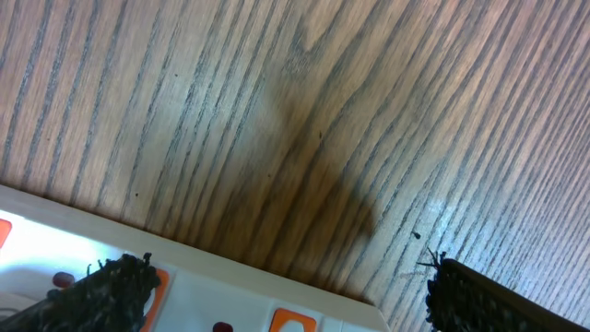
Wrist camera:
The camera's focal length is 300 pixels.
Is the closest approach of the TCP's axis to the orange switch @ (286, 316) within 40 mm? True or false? True.
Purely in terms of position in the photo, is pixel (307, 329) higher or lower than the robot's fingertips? Lower.
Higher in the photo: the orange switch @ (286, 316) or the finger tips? The finger tips.
